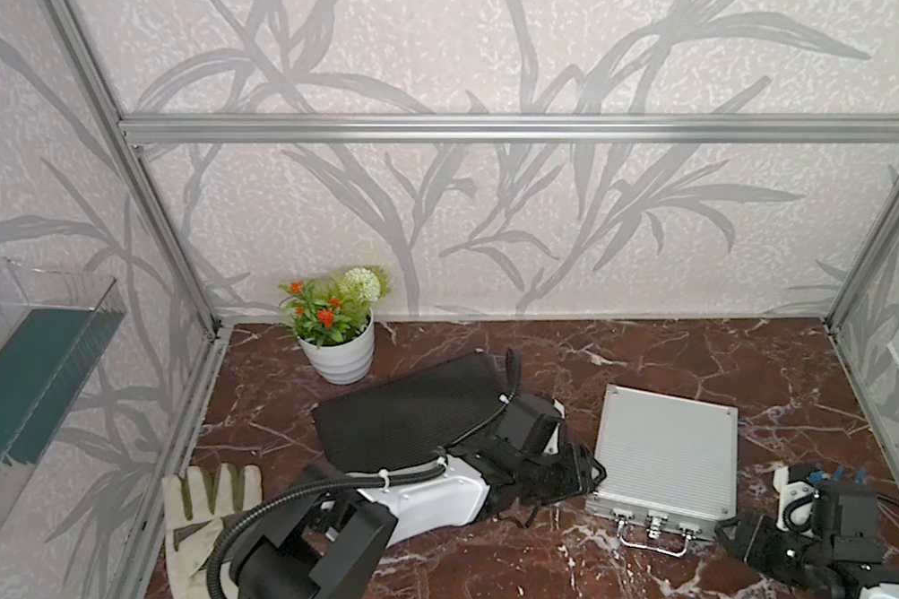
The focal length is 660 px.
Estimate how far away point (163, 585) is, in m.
0.911
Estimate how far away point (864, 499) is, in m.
0.691
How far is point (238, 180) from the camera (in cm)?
104.2
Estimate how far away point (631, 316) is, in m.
1.250
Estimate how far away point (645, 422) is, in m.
1.019
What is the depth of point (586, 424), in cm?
108.9
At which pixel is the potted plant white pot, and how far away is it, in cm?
(332, 316), 102.9 cm
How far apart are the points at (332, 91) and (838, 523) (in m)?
0.853
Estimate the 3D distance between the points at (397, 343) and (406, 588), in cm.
46.3
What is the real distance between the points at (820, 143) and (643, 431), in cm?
52.0
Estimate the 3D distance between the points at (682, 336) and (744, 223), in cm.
22.3
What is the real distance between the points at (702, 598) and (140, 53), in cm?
106.2
